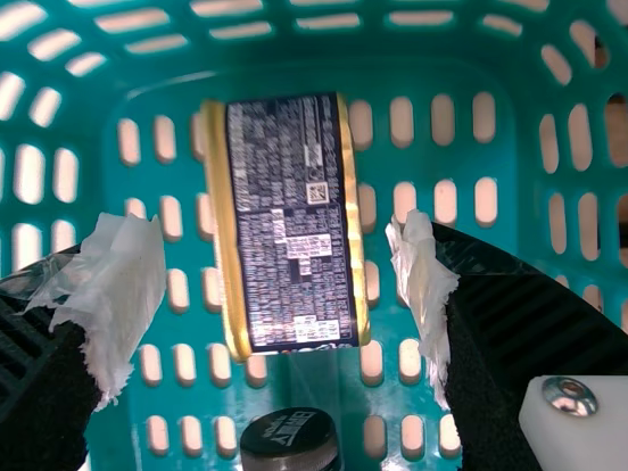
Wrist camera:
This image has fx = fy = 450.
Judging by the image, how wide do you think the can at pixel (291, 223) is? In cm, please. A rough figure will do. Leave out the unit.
5
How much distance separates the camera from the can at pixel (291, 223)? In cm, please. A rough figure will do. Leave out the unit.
15
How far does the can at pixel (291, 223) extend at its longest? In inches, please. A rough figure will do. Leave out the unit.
3
